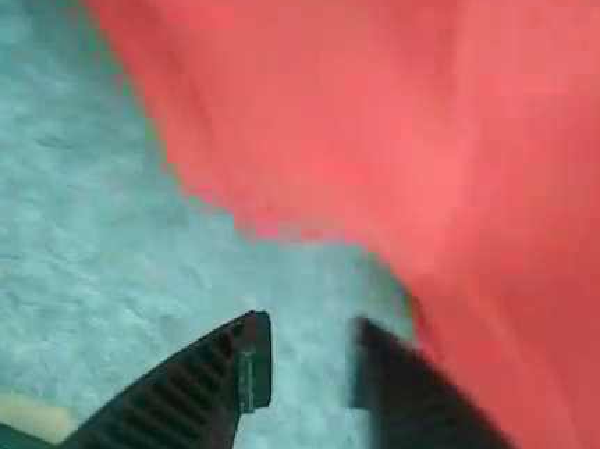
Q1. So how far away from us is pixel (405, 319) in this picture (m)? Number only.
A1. 0.185

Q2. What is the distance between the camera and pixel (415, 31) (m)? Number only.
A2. 0.145

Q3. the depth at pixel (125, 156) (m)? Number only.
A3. 0.167

